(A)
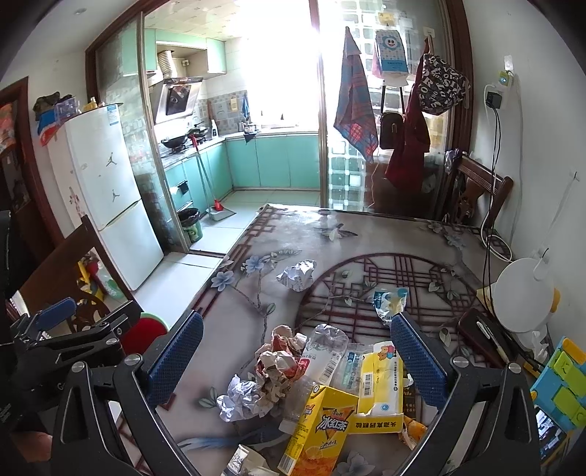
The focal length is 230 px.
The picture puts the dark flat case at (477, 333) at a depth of 12 inches.
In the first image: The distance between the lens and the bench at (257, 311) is 17 inches.
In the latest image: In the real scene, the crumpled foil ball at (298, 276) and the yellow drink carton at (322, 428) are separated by 12 inches, point to point.
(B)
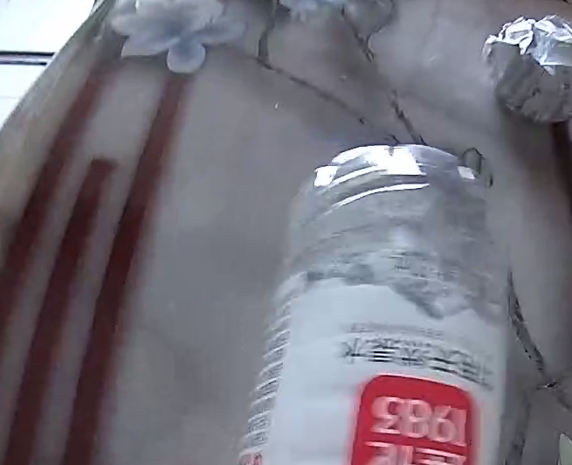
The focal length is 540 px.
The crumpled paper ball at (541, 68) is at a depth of 9 inches.
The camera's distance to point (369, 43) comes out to 10 inches.
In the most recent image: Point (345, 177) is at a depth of 5 inches.
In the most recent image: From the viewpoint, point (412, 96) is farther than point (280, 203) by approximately 2 inches.
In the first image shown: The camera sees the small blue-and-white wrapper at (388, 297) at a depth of 17 inches.
